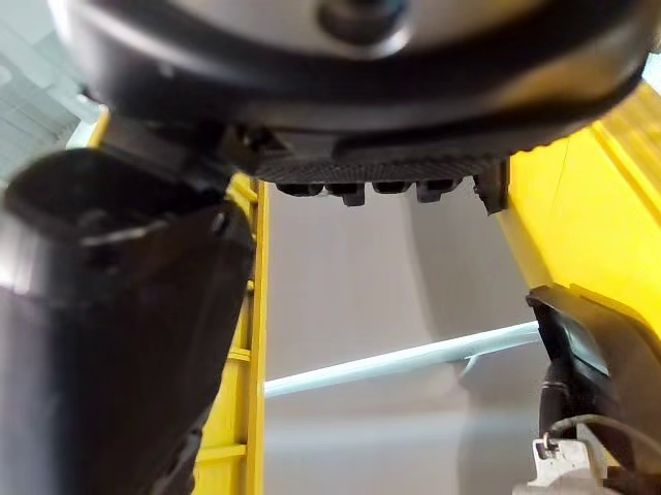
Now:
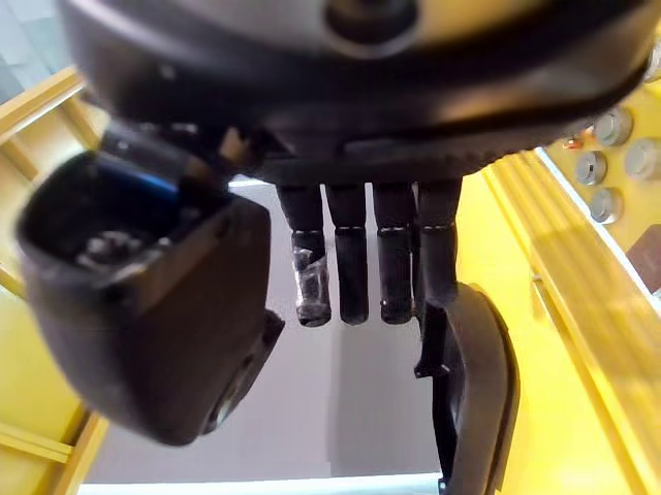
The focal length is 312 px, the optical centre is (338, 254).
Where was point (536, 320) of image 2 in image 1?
hidden
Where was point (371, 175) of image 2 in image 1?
on the gripper
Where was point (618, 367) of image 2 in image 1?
[637, 132]
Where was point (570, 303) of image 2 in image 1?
hidden
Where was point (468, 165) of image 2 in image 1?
on the gripper
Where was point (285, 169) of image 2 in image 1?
on the gripper
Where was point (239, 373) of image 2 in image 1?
on the gripper
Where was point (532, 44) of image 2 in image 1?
on the gripper
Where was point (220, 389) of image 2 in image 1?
on the gripper
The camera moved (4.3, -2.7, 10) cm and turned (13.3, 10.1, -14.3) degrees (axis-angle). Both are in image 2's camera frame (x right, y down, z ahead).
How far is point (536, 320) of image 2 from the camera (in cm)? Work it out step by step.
Same point in image 1: hidden, so can't triangulate
Estimated depth: about 15.7 cm
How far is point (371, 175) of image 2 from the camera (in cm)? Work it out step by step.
Same point in image 1: it moves with the camera, so can't triangulate
Estimated depth: about 7.2 cm
